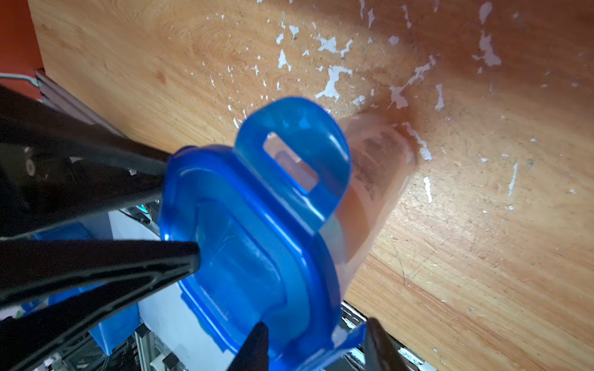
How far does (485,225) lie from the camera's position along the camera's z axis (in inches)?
6.81

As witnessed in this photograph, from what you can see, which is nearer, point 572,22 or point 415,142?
point 572,22

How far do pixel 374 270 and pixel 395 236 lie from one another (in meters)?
0.043

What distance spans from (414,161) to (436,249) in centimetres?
6.9

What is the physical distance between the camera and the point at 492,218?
0.169 m

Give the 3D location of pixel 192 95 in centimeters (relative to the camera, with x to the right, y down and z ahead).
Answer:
(-11.7, -9.5, 30.6)

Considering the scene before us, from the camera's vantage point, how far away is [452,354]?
0.221 m

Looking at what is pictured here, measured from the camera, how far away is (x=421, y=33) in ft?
0.524

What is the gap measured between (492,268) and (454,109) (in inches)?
4.38

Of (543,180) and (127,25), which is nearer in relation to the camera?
(543,180)

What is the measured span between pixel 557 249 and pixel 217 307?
204 mm

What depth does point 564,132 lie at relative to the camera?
135 millimetres

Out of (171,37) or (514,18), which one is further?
(171,37)

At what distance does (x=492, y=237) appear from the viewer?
0.173 meters

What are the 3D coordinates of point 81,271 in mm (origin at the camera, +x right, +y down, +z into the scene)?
(-65, 25, 85)

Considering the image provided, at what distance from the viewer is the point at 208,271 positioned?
115 mm

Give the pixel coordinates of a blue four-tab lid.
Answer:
[251,247]

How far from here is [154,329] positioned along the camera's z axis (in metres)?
0.677
